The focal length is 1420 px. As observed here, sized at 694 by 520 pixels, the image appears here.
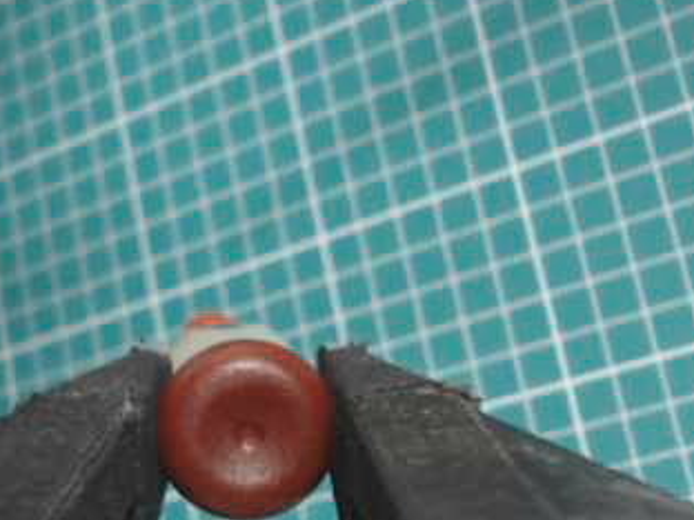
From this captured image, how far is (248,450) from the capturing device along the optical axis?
0.142 m

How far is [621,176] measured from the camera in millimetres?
324

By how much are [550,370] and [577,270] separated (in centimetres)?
2.4

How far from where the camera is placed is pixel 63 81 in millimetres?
407

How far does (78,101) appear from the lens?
403mm

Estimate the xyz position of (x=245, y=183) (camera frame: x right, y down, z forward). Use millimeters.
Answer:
(-27, -20, 372)

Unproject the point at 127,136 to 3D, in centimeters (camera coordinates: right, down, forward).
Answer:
(-6.1, -3.4, 39.3)

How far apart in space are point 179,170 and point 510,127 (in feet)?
0.312

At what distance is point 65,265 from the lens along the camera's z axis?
0.396 meters

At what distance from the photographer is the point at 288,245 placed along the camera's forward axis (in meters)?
0.362

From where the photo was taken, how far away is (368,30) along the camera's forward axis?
14.26 inches

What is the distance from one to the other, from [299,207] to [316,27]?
48 millimetres

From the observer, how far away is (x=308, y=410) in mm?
141

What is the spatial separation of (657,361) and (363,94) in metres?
0.102

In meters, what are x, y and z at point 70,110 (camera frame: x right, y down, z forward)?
(-0.079, -0.043, 0.404)

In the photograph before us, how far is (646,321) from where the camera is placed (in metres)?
0.316
